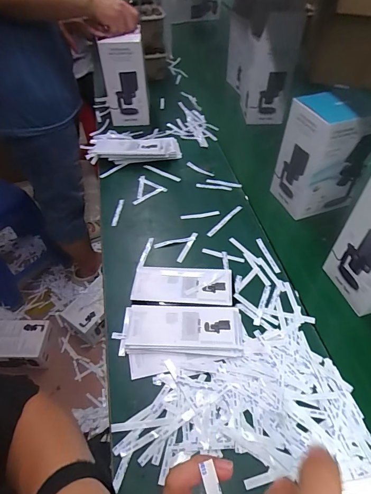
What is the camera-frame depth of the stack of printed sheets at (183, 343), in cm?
52.4
